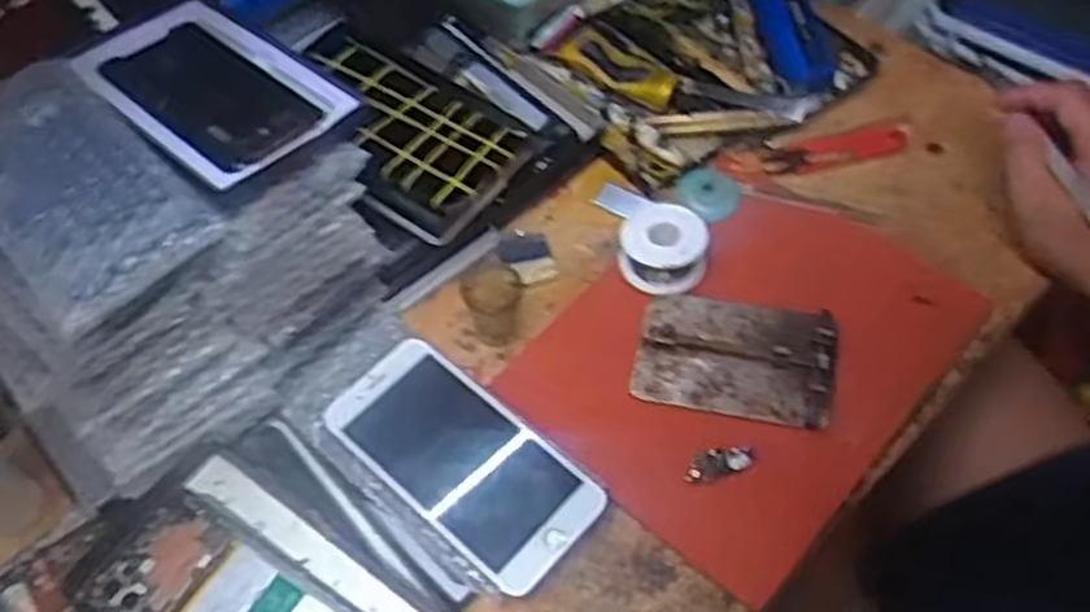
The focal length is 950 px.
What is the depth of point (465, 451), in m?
0.526
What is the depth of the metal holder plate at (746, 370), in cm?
57.7
